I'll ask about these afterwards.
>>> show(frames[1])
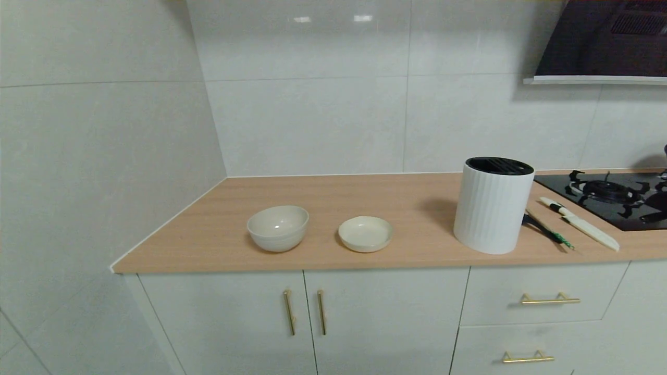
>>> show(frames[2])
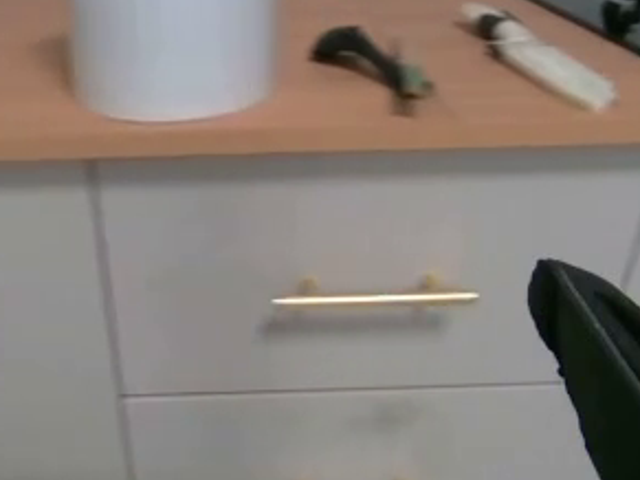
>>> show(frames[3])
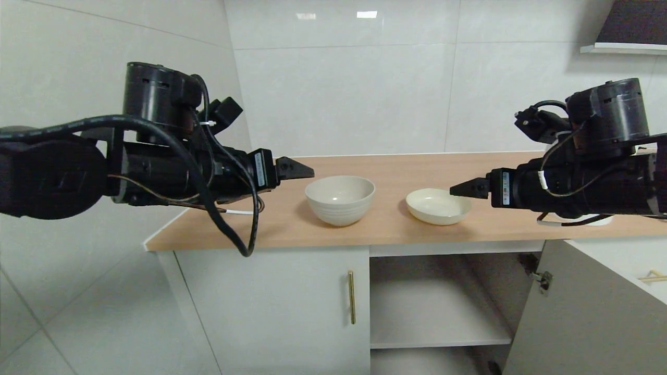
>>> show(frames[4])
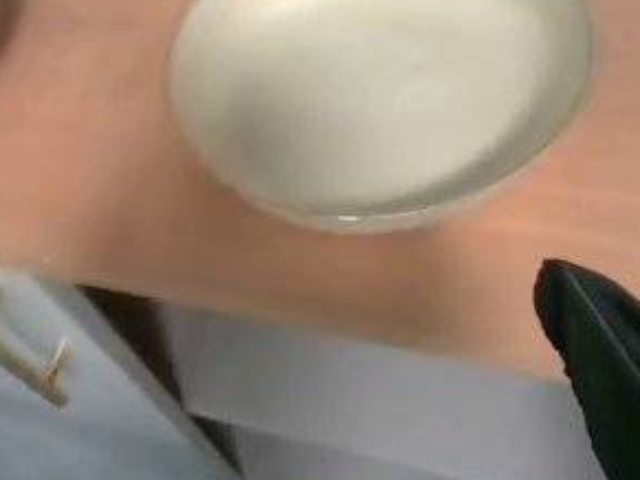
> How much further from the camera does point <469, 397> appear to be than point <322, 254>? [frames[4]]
0.33m
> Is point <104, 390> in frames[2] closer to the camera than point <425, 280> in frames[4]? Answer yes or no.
no
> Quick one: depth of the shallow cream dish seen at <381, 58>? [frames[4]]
0.32m
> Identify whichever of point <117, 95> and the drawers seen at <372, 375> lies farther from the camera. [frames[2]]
the drawers seen at <372, 375>
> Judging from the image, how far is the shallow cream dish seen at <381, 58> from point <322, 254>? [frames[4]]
0.10m
